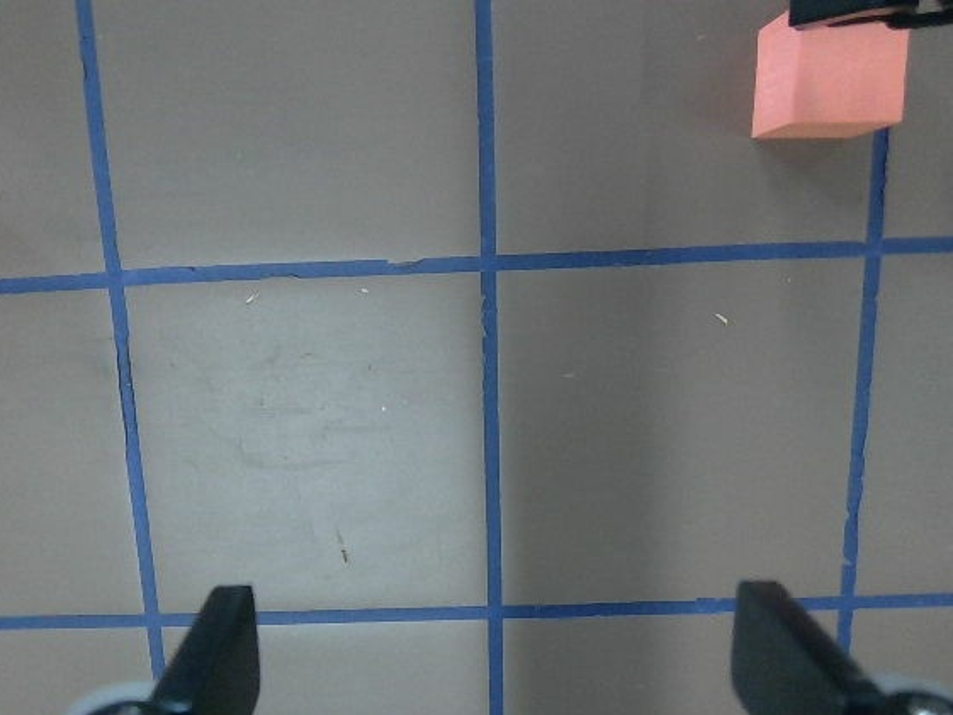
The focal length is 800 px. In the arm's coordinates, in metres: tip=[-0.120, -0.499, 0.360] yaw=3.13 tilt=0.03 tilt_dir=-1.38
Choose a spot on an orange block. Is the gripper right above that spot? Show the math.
Orange block: pixel (828, 84)
Spot straight below the gripper: (470, 365)
Error right in the image ≈ 0.188 m
Error up in the image ≈ 0.156 m
Image right, in the arm's axes = (cos(yaw), sin(yaw)) = (cos(3.13), sin(3.13)) = (-1.000, 0.012)
Image up, in the arm's axes = (-sin(yaw), cos(yaw)) = (-0.012, -1.000)
Move = error right * image right + error up * image up = 0.188 * (-1.000, 0.012) + 0.156 * (-0.012, -1.000) = (-0.190, -0.154) m
Goal = tip + move = (-0.120, -0.499) + (-0.190, -0.154) = (-0.310, -0.653) m
Distance to move = sqrt((-0.190)^2 + (-0.154)^2) = 0.245 m
Lined up (within 0.02 m)? 0.245 >= 0.02, so no
